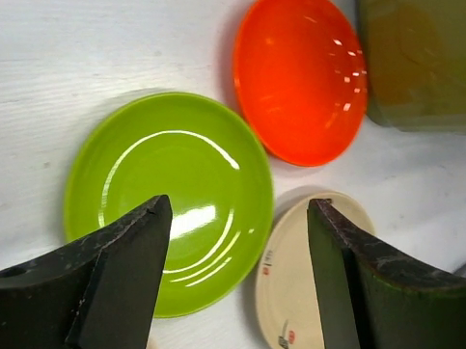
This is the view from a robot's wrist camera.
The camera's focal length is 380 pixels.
gripper advance to level with the cream plate located at (287, 305) = 3.1 centimeters
lateral correction for the cream plate located at (287, 305) = Right
gripper tip distance to the orange-red plate located at (298, 59) = 21.1 centimeters
